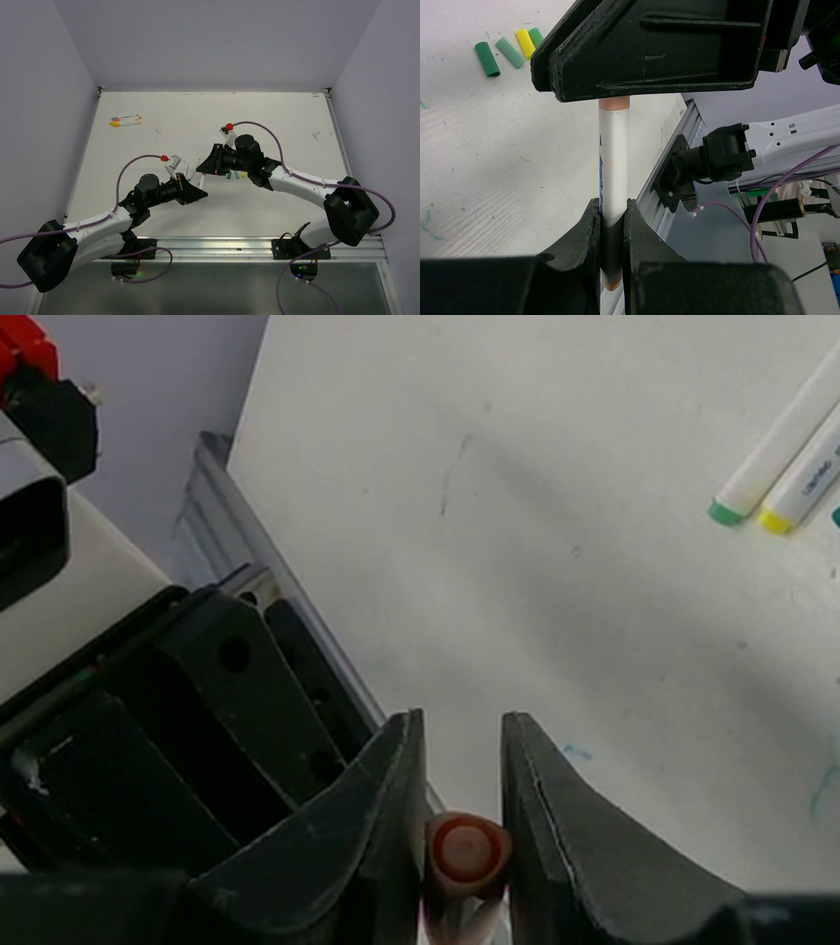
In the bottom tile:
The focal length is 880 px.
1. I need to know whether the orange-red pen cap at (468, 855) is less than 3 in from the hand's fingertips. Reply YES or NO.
YES
